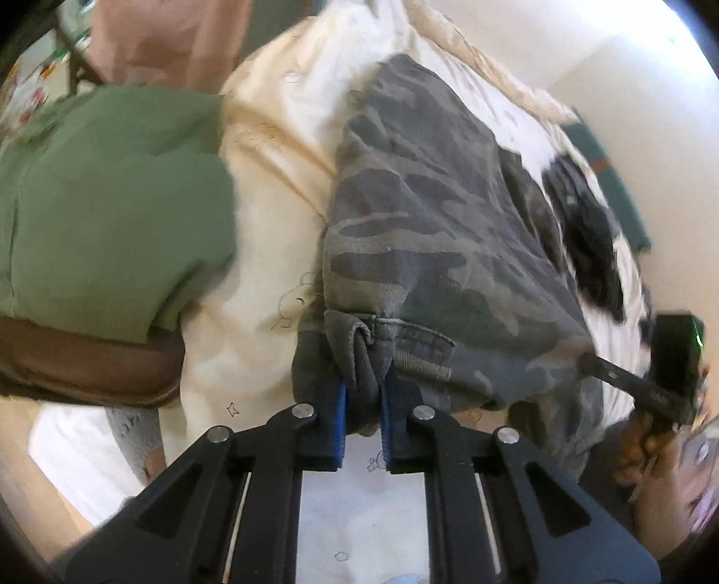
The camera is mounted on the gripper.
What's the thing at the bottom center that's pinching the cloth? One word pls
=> Gripper
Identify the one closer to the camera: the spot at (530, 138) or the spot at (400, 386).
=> the spot at (400, 386)
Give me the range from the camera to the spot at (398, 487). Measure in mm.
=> 166 mm
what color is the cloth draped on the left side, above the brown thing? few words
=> Muted green
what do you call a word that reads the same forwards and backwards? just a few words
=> A palindrome
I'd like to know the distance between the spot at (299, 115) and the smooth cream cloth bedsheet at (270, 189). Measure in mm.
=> 77 mm
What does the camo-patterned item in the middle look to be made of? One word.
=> Fabric
